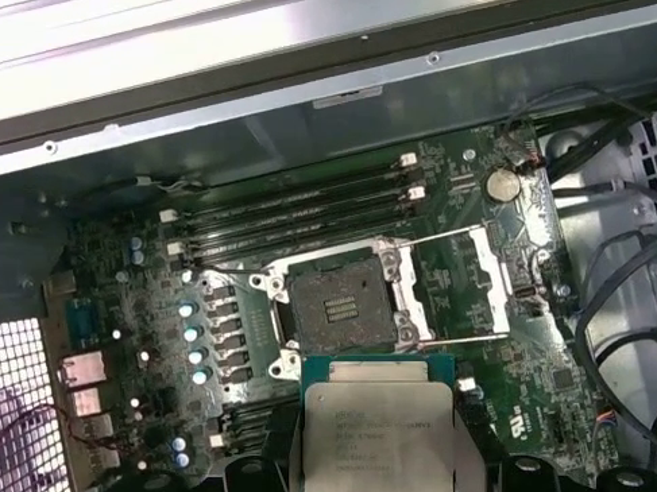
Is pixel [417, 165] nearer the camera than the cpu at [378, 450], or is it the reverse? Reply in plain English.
The cpu at [378, 450] is closer.
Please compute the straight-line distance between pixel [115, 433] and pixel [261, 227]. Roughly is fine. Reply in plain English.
approx 148 mm
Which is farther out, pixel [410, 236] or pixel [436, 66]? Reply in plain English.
That's pixel [410, 236].
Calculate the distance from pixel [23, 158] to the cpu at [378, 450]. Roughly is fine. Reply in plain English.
Straight line: 155 mm.
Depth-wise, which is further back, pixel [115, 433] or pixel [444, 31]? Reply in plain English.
My answer is pixel [115, 433].
